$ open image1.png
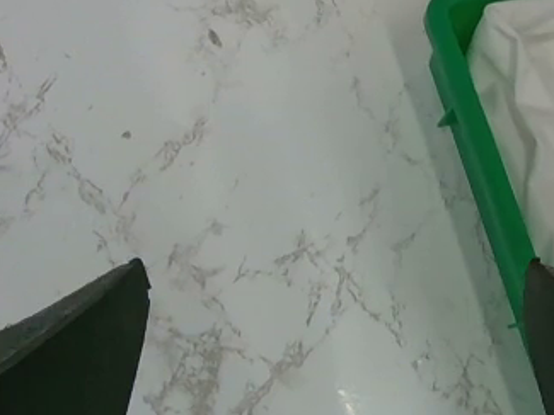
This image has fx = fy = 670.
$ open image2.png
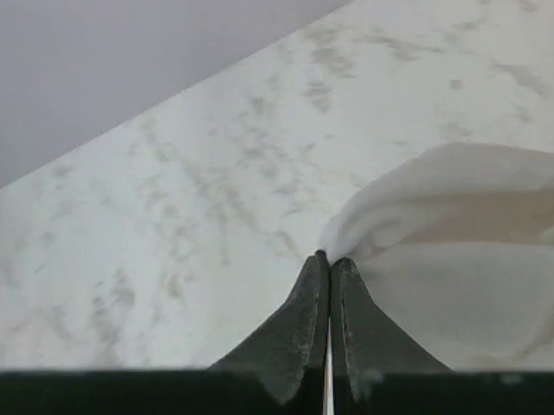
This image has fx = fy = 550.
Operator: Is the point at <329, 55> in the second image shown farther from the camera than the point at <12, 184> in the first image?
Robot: Yes.
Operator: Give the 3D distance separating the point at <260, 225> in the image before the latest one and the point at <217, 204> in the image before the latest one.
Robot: 27 mm.
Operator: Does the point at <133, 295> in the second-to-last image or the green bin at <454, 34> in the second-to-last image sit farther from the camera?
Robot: The green bin at <454, 34> in the second-to-last image.
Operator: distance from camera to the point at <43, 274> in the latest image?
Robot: 762 mm.
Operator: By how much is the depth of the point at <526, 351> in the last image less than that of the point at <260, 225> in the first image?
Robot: 73 mm.
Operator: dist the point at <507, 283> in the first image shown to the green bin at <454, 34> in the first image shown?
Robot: 138 mm.
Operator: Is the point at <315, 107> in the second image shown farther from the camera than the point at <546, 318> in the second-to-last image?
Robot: Yes.
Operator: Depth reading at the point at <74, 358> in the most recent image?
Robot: 674 mm.
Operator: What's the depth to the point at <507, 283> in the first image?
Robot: 351 mm.
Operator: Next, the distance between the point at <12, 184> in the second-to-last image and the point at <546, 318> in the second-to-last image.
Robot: 330 mm.
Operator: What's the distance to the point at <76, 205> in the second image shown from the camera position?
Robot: 779 mm.
